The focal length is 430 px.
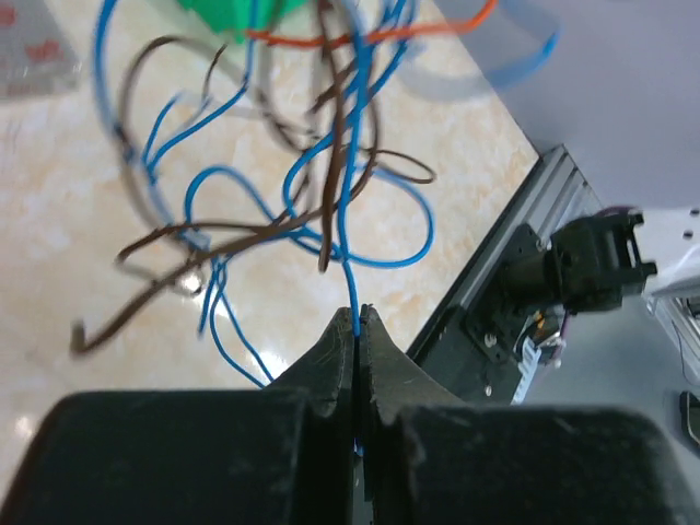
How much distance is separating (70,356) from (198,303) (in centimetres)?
8.3

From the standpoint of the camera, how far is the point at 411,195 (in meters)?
0.460

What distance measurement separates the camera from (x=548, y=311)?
1.721 ft

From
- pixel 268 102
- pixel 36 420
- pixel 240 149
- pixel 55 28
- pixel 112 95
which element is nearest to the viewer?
pixel 36 420

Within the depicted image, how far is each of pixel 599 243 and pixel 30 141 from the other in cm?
45.0

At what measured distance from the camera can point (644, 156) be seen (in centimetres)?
62.5

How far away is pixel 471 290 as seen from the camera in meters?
0.468

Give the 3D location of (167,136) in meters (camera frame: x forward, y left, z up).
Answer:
(0.325, 0.144, 0.097)

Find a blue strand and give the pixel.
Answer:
(352, 280)

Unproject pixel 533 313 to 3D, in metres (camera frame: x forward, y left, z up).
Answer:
(0.491, -0.205, -0.058)

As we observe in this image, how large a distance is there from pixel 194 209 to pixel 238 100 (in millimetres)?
114

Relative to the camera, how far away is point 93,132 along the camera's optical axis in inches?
11.65

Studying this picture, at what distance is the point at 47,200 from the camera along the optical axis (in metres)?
0.270

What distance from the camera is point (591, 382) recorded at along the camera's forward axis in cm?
54.7

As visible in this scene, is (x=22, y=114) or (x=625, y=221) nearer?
(x=22, y=114)

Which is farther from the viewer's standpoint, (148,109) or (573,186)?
(573,186)

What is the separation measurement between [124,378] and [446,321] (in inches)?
11.54

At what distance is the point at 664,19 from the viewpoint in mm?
517
